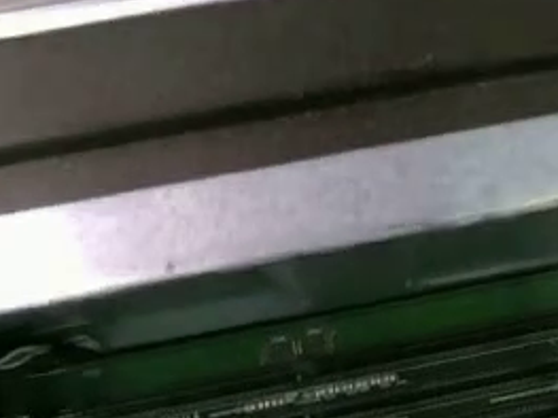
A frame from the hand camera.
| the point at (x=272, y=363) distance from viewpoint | 20.4 centimetres |
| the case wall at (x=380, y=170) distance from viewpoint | 5.9 centimetres |
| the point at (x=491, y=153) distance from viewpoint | 5.8 centimetres |
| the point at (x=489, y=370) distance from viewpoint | 19.8 centimetres |
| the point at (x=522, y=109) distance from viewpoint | 5.8 centimetres |
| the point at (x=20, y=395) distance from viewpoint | 21.0 centimetres |
